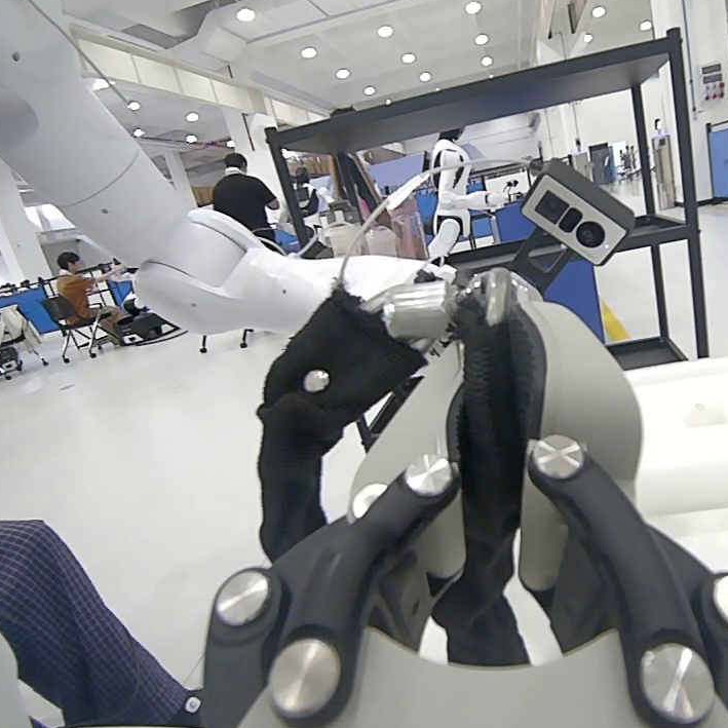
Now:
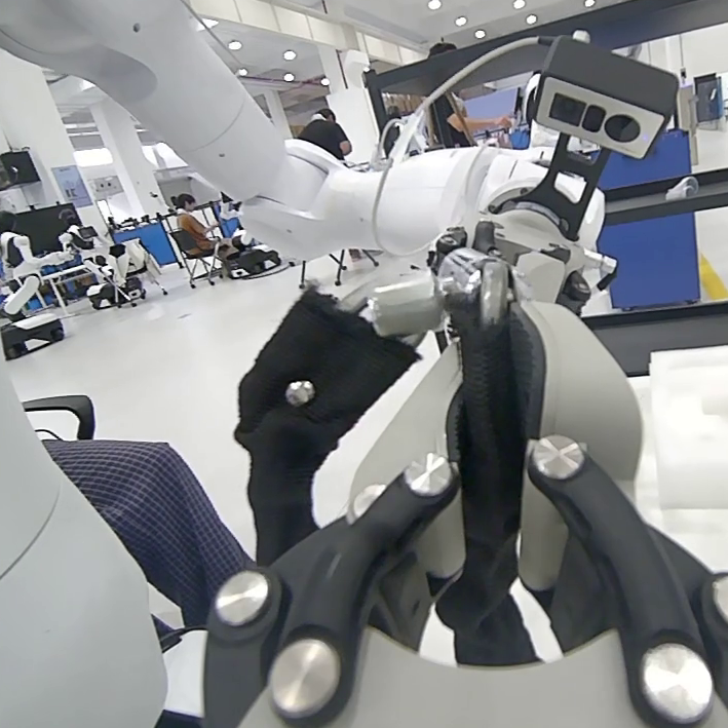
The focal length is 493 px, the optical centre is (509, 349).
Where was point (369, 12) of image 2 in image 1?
[276, 79]
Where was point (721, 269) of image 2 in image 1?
[621, 316]
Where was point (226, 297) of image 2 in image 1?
[115, 366]
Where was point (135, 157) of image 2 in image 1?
[16, 219]
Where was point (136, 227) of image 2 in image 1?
[13, 293]
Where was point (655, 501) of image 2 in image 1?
hidden
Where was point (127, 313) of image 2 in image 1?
[0, 387]
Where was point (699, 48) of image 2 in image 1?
[591, 120]
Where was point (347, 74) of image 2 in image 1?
[253, 137]
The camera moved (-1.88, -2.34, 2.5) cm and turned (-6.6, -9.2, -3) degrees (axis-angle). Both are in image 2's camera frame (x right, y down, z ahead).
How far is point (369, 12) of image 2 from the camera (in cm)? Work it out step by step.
Same point in image 1: (276, 79)
Lens distortion: too large to triangulate
Depth by eye ≈ 585.9 cm
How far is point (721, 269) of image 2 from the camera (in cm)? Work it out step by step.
Same point in image 1: (621, 316)
Lens distortion: small
With the camera's turn undone = (621, 316) rotated by (6.6, 9.2, 3) degrees = (714, 263)
Shift in x = 714 - 721 = -7 px, too small to triangulate
Depth by eye ≈ 247.9 cm
